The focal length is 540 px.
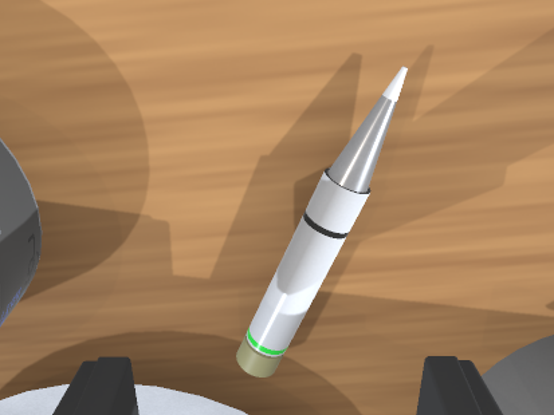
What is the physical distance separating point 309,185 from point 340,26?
0.042 meters

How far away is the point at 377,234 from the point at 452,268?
1.02 inches

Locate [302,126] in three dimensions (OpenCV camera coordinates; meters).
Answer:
(0.007, -0.021, 0.141)

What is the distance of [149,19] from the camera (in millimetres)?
130

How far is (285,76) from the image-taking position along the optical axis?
136 millimetres

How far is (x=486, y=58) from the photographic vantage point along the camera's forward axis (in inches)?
5.25

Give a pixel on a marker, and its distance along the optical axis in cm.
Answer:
(317,240), 14.2 cm

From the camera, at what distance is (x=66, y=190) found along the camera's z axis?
0.150 m

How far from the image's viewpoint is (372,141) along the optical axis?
13.2 cm

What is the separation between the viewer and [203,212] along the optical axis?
153mm

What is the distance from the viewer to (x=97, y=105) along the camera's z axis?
139 millimetres

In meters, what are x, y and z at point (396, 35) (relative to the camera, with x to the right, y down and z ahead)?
(0.029, -0.042, 0.131)

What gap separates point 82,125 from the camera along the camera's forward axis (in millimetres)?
141
